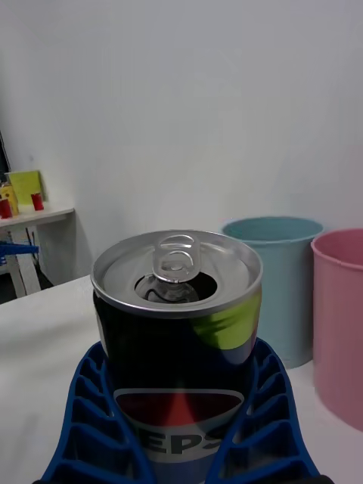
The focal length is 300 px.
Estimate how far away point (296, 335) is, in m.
0.46
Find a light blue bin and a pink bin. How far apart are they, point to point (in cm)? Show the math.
Light blue bin: at (285, 251), depth ≈ 41.3 cm
Pink bin: at (338, 271), depth ≈ 33.0 cm
Difference across the image ≈ 3.6 cm
Depth difference = 41.3 − 33.0 = 8.3 cm
Straight-line distance = √(difference across the image² + depth difference²) = √(3.6² + 8.3²) = 9.0 cm
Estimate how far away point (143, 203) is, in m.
1.00
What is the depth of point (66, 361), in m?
0.56
